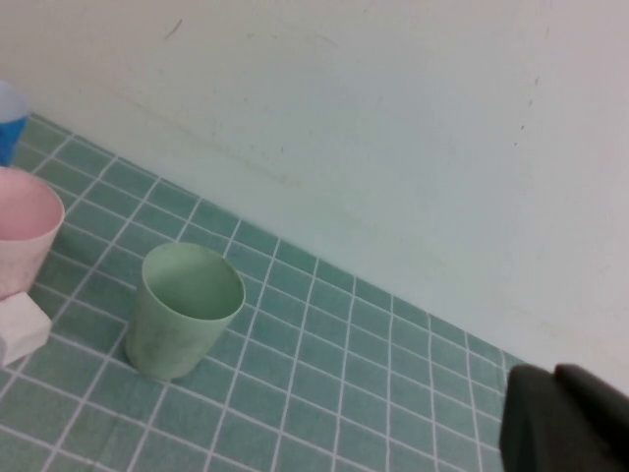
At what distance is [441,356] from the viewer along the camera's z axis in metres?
0.667

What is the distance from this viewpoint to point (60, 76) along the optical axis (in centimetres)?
62.4

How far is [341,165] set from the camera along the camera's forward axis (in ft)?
2.072

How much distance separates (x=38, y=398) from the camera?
412mm

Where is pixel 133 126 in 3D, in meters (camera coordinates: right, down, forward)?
(-0.188, -0.127, 0.643)

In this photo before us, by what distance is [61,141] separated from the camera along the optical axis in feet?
2.071

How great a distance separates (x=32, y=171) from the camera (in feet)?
1.895

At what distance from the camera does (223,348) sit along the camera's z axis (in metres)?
0.525

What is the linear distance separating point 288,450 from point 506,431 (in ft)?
1.276

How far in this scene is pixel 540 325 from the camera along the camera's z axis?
0.709 m

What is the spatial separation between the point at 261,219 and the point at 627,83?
390mm

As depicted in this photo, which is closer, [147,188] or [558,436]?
[558,436]

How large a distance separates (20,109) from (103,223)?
154mm

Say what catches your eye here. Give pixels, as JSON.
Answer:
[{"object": "green cup", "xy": [185, 310]}]

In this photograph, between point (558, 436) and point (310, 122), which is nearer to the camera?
point (558, 436)

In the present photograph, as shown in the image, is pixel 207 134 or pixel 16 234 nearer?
pixel 16 234

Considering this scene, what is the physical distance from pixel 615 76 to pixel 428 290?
11.69 inches

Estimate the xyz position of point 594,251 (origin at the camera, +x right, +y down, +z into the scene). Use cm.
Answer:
(30.8, 0.8, 64.3)
